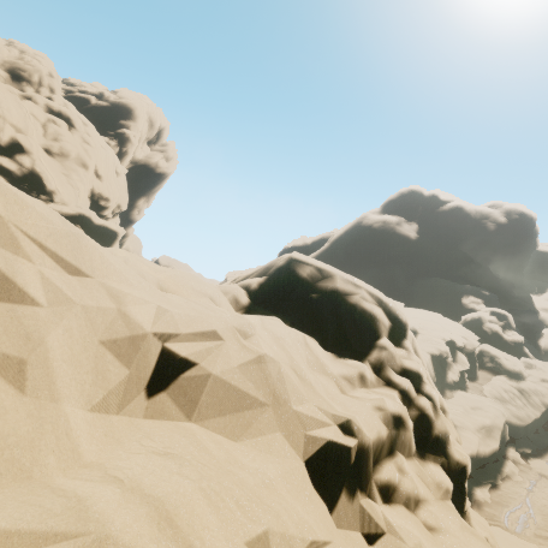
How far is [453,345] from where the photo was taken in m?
42.7

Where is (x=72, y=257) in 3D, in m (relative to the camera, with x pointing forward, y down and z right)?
(4.27, -0.19, -2.08)

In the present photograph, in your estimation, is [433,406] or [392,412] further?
[433,406]

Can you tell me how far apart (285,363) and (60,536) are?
3.57 metres

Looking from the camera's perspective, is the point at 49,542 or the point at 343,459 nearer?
the point at 49,542

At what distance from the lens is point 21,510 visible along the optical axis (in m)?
2.36

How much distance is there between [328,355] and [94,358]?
4.47 meters

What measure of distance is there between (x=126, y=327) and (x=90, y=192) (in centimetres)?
4848

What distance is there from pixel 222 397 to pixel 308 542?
158cm

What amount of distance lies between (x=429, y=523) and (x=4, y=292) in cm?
621

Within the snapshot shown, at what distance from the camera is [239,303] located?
25.4ft

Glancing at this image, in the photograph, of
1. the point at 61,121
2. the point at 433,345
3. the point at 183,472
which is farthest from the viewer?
the point at 61,121

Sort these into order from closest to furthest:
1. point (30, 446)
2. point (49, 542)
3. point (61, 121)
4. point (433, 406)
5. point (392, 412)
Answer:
point (49, 542)
point (30, 446)
point (392, 412)
point (433, 406)
point (61, 121)

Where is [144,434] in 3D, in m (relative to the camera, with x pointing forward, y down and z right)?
(3.68, 1.39, -1.11)

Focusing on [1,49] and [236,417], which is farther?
[1,49]

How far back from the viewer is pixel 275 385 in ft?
17.0

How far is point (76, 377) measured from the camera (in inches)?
138

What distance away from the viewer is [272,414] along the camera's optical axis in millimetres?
4864

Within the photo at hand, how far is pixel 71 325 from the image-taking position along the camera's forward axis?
3.71 m

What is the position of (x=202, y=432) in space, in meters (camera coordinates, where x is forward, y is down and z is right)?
(4.04, 1.53, -0.67)

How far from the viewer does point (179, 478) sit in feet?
10.2

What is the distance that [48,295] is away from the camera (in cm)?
377

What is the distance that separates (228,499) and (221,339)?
2049 mm
